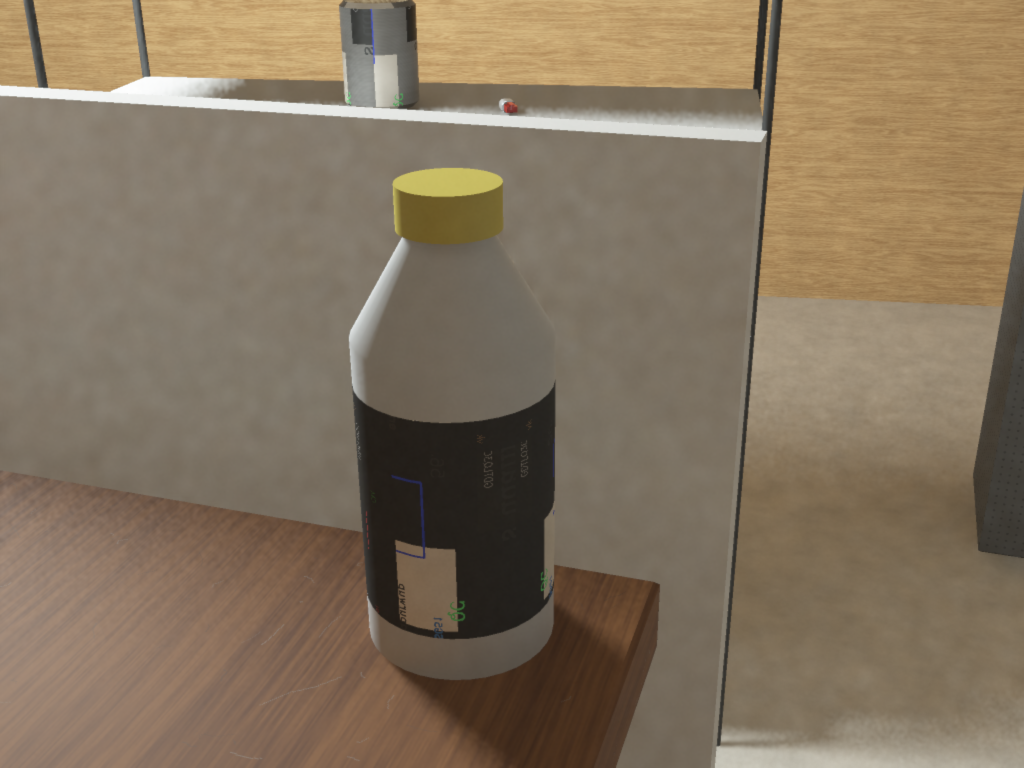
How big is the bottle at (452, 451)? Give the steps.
Physical size ≈ 15.1 cm
Edge pixels: (452, 168), (452, 679)
Apparent size = 679 - 168 = 511 px
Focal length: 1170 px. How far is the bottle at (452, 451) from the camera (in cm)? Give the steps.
Depth = focal length × physical size / apparent size = 1170 × 15.1 / 511 = 34.6 cm
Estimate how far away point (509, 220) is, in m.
0.490
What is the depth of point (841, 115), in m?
2.734
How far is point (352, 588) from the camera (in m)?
0.398
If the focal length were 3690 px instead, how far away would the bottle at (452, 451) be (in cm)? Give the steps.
Depth = focal length × physical size / apparent size = 3690 × 15.1 / 511 = 109.0 cm
